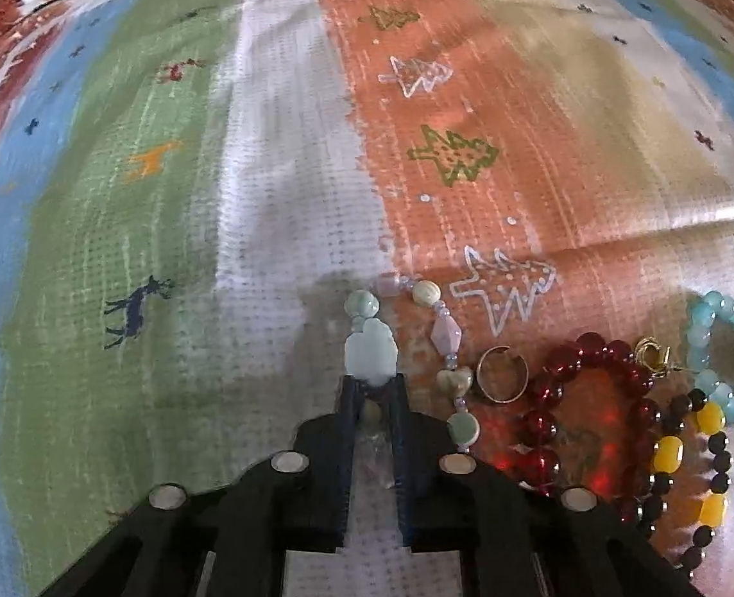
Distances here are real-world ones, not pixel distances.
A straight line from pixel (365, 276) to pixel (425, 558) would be 97 mm long.
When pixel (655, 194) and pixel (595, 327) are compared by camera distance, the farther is pixel (655, 194).
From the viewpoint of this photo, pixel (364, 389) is 118 mm away.
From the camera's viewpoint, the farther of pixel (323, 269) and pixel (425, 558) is pixel (323, 269).
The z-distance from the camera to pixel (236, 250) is 143 mm.
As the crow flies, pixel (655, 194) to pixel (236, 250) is 198 mm.
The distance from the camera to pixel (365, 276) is 140 mm.
